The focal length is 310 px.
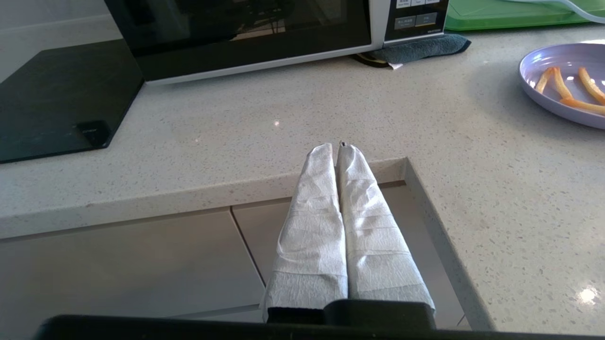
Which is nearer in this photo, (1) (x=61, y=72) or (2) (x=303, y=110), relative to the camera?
(2) (x=303, y=110)

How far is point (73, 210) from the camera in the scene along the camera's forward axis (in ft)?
1.16

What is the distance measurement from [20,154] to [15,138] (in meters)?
0.06

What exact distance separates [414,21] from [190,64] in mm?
352

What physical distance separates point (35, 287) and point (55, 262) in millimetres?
60

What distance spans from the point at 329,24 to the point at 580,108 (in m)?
0.34

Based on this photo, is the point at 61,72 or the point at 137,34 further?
the point at 61,72

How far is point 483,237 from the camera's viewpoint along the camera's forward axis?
0.882 feet

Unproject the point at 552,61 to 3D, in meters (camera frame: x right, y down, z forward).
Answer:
(0.357, -0.160, 0.431)

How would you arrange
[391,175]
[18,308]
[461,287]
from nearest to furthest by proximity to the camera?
[461,287] → [391,175] → [18,308]

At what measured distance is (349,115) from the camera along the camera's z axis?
0.42m

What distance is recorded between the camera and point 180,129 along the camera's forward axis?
0.44 meters

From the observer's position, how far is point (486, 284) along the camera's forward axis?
9.46 inches

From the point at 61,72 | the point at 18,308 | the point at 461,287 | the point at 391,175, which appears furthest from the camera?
the point at 61,72

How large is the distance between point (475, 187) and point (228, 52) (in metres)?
0.38

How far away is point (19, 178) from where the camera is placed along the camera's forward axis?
16.05 inches

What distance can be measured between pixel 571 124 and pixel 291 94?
0.36 meters

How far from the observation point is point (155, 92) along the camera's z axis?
1.736 feet

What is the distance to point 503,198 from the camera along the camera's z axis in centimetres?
29.5

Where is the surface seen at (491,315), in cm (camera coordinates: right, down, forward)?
(13.9, 10.5, 22.3)

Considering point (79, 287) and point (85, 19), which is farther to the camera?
point (85, 19)

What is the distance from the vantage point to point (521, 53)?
479 millimetres

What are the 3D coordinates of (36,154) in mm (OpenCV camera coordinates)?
(-384, -26, 435)
